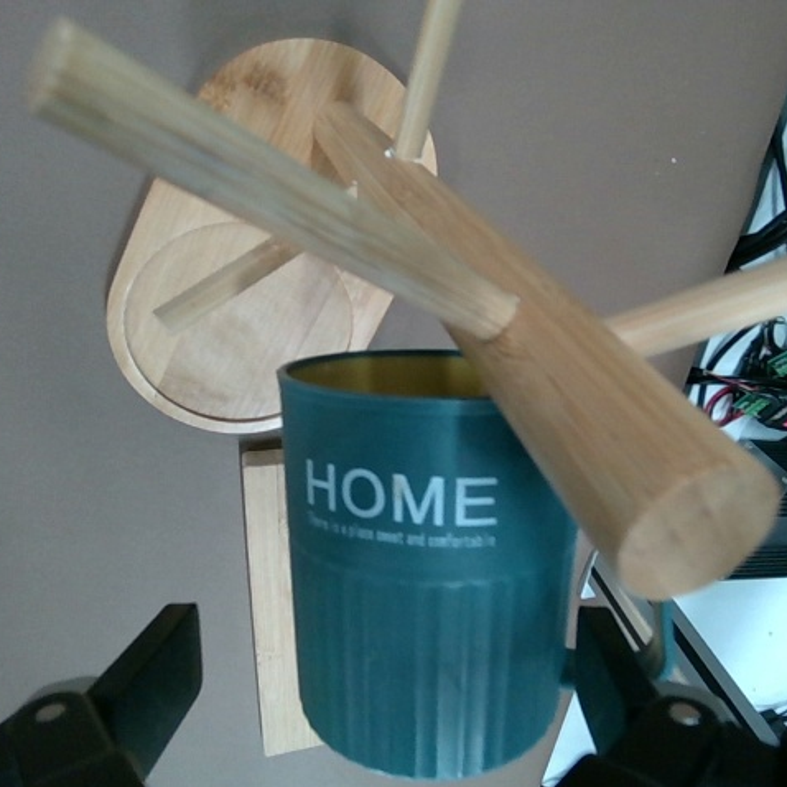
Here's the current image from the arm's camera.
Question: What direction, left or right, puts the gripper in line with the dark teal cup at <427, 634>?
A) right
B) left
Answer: A

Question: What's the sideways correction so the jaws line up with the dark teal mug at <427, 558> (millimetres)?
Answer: right: 10 millimetres

